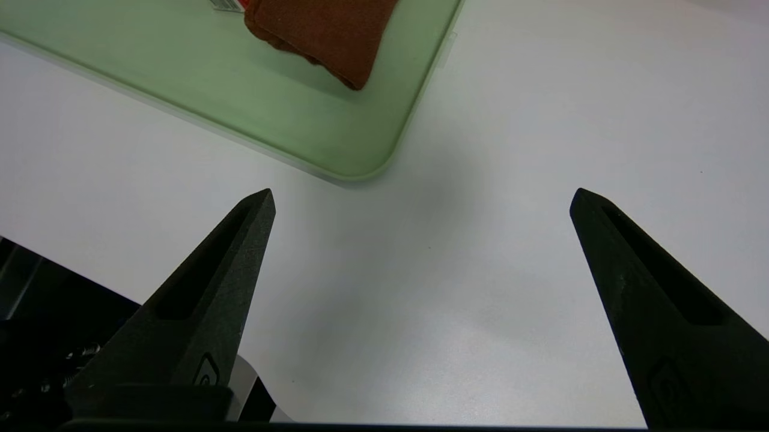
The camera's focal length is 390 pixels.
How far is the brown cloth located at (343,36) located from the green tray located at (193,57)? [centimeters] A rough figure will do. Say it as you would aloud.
Fourteen centimetres.
